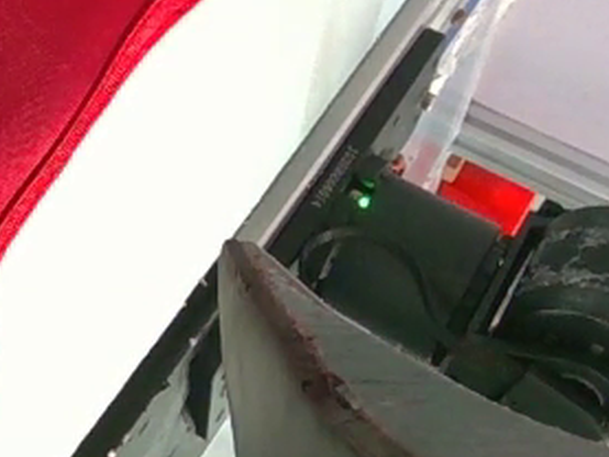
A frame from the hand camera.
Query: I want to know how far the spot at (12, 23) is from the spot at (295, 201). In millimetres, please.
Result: about 231 millimetres
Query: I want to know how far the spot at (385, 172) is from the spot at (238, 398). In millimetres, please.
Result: about 292 millimetres
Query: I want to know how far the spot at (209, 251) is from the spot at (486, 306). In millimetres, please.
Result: about 122 millimetres
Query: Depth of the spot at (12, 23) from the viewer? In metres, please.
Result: about 0.128 metres
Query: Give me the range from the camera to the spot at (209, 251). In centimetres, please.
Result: about 30.0 centimetres
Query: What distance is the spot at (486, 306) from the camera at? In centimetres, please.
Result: about 37.5 centimetres
